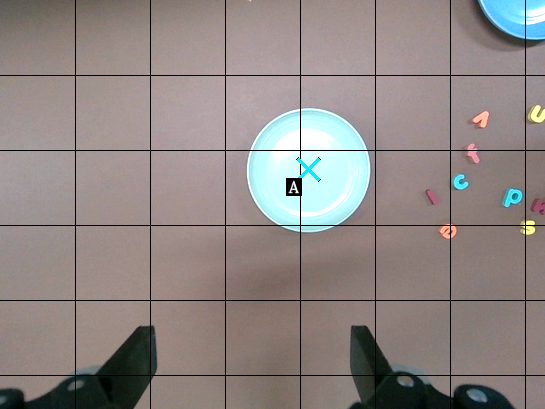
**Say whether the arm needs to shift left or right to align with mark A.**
right

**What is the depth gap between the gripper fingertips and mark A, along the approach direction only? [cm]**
around 39.1 centimeters

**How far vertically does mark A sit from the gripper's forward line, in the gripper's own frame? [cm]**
up by 9.3 centimeters

